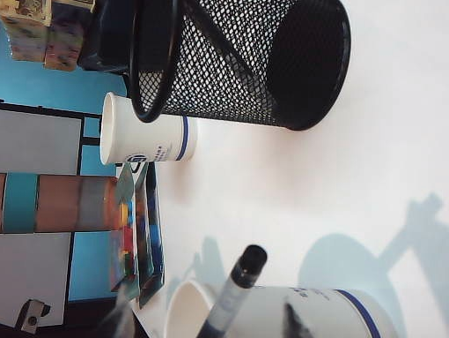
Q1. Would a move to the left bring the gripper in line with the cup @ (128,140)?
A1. Yep

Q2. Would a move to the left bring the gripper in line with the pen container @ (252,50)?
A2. Nope

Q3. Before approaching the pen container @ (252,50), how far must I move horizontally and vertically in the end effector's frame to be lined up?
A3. Move 11 mm right and 21 mm up.

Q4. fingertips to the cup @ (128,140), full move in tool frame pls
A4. You'd move 103 mm left, 104 mm down and 261 mm forward.

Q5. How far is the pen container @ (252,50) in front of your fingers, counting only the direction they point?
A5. It's 136 mm.

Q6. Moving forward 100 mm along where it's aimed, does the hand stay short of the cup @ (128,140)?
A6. Yep

